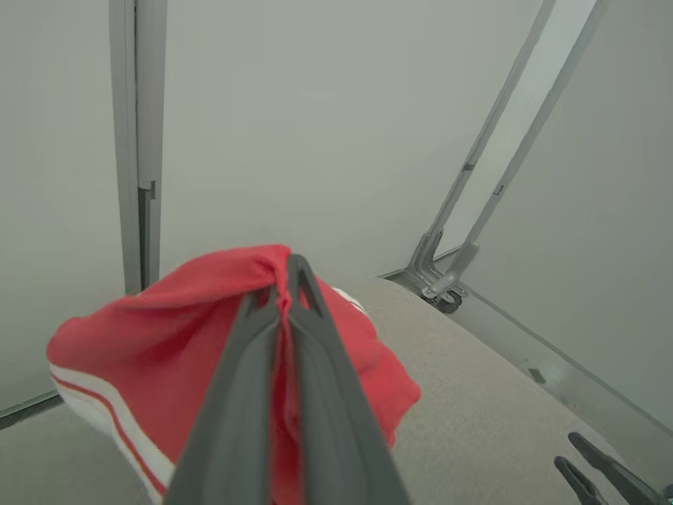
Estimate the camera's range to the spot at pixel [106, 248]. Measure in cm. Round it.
50 cm.

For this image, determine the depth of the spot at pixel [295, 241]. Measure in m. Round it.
0.78 m.

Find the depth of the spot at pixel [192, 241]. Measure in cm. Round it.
61 cm.

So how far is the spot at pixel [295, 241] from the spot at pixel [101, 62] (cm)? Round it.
50 cm.

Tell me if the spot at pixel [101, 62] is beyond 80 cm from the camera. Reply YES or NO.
NO.

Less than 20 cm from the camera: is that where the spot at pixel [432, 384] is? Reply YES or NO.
NO.

